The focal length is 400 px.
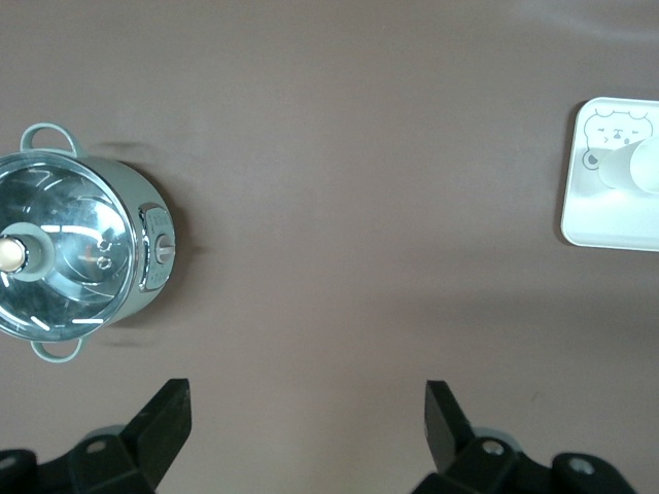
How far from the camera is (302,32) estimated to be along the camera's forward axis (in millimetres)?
588

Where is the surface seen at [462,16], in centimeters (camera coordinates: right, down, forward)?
(19.1, -34.5, 58.2)

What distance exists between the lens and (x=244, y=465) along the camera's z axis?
2.214 feet

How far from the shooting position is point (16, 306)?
52.0 cm

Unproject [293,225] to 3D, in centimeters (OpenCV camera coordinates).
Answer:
(-6.0, -4.0, 62.3)

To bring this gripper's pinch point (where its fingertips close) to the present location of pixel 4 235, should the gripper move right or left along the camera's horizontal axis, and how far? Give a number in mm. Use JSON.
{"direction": "left", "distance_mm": 361}

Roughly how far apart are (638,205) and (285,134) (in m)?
0.55

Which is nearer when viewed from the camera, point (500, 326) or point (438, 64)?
point (438, 64)

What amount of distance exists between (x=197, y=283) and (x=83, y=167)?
0.772 feet

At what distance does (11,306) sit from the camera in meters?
0.52

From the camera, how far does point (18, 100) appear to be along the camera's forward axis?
60.6cm

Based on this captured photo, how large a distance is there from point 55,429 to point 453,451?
79.1cm

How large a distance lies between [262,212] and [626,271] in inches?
22.84

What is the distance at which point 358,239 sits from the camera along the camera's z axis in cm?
62.4

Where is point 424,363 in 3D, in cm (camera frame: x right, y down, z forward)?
(14.9, 18.3, 64.7)

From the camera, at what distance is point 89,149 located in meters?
0.61

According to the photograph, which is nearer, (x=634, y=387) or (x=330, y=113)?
(x=330, y=113)

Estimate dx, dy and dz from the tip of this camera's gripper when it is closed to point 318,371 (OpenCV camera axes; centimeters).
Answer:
(-1.3, 13.3, 48.7)

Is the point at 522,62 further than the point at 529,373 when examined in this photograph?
No

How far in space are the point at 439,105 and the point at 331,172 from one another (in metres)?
0.19

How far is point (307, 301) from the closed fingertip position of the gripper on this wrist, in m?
0.47

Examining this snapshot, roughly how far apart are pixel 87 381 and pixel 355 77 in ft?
2.15

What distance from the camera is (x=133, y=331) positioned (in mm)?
649

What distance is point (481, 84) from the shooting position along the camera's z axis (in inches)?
23.33

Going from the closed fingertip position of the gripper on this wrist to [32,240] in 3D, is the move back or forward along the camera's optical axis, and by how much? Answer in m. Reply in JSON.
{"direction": "forward", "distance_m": 0.293}
